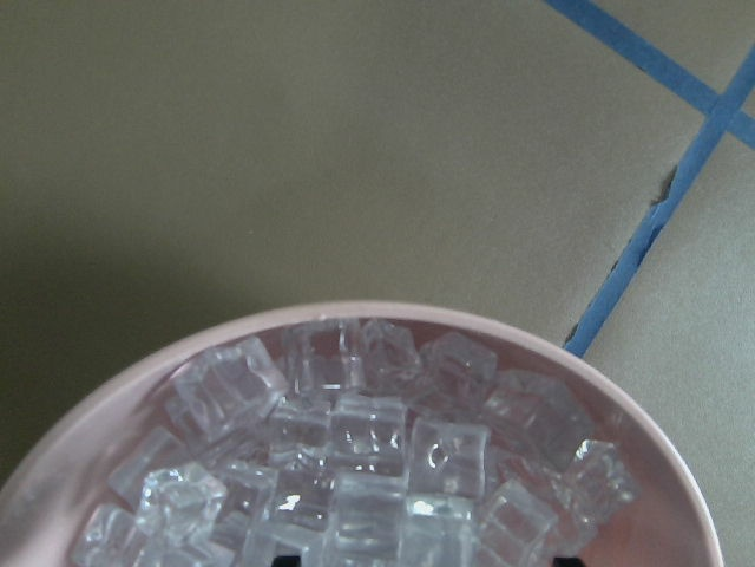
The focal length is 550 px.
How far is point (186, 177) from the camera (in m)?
0.212
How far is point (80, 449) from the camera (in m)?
0.150
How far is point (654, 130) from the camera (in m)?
0.225
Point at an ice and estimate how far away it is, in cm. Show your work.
Position in the image: (446, 454)
Endpoints: (410, 454), (484, 463)
Size in the image = sqrt((484 - 410)^2 + (463 - 454)^2) = 75 px
True size ≈ 2.4 cm
Depth = focal length * true size / size in the image = 550 * 2.4 / 75 = 17.6 cm
